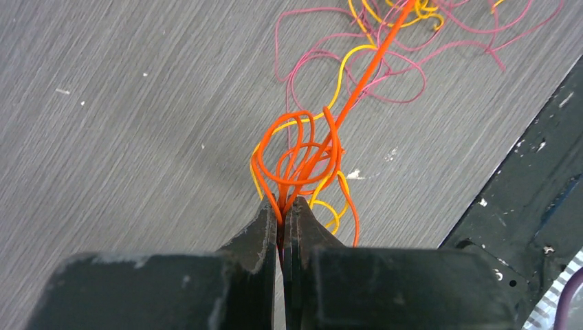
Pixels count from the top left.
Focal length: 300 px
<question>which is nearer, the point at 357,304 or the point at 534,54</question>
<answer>The point at 357,304</answer>
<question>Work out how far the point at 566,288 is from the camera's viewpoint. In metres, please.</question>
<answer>0.259 m</answer>
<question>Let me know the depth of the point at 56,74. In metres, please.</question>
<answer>0.236 m</answer>
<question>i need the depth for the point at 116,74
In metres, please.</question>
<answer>0.237 m</answer>
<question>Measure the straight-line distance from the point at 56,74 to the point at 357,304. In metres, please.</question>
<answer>0.296 m</answer>
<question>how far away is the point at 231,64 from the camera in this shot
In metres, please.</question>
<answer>0.239 m</answer>
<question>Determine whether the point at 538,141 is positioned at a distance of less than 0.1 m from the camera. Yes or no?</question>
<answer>No</answer>
